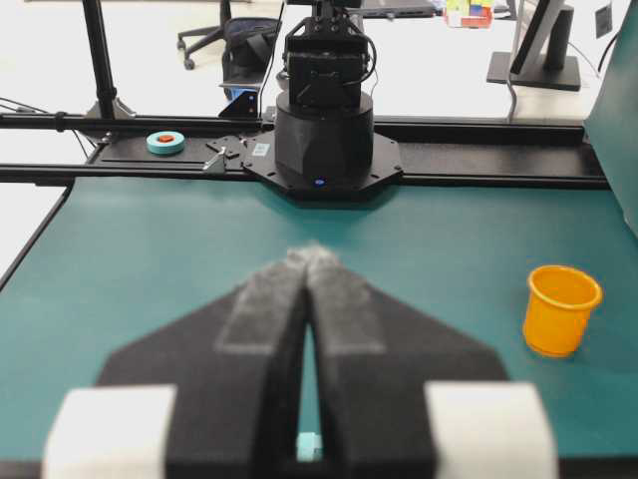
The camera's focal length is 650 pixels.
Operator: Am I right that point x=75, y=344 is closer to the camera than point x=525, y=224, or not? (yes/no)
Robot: Yes
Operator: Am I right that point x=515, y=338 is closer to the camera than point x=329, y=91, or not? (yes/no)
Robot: Yes
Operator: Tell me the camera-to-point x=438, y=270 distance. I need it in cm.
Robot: 67.8 centimetres
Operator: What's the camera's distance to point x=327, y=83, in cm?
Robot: 68.9 centimetres
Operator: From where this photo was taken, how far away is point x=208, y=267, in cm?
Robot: 69.0 centimetres
